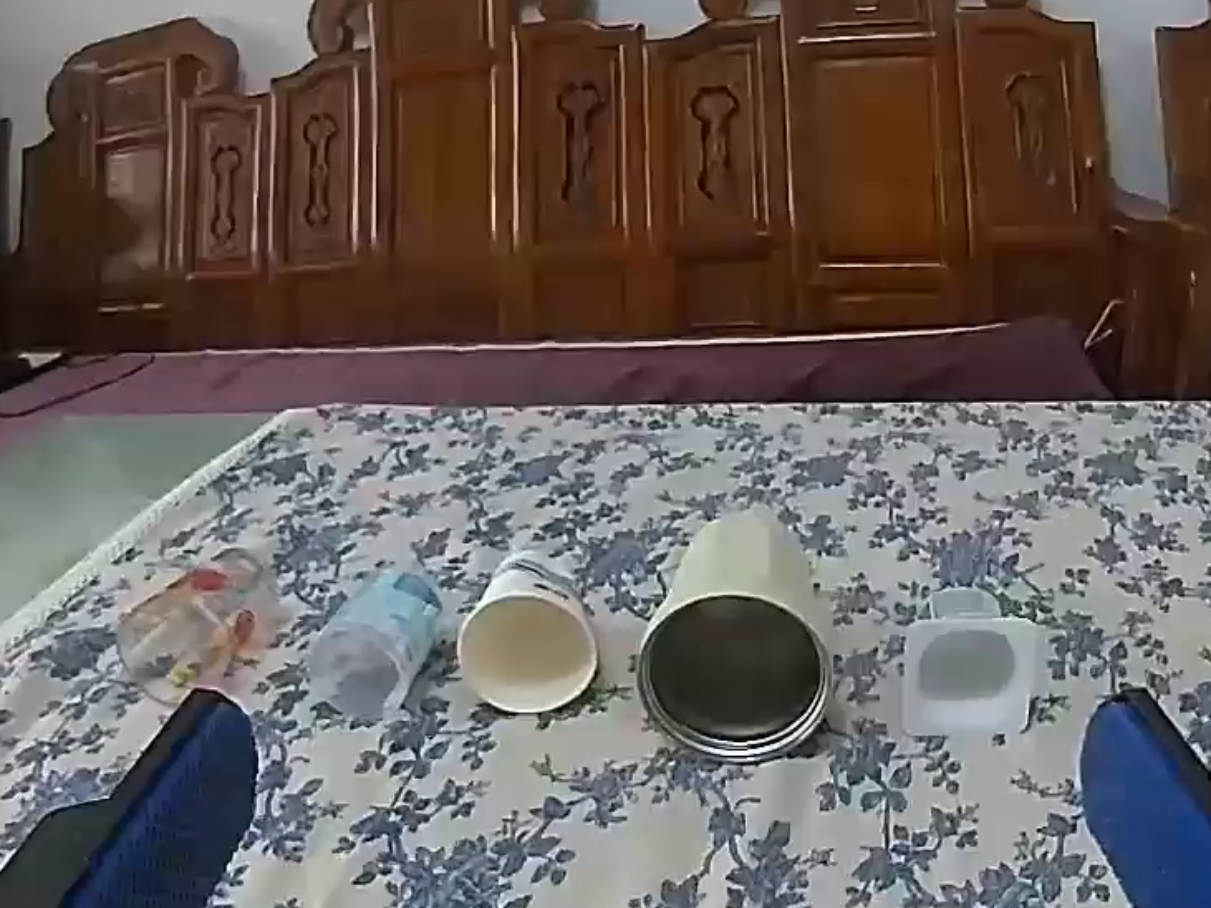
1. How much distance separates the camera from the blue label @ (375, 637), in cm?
~51.4 cm
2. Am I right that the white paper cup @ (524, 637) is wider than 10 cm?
nope
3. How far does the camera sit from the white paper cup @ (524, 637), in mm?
~515 mm
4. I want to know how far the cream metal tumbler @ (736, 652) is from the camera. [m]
~0.485 m
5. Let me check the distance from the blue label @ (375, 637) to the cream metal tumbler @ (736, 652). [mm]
~189 mm
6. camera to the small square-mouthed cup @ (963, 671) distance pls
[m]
~0.462 m
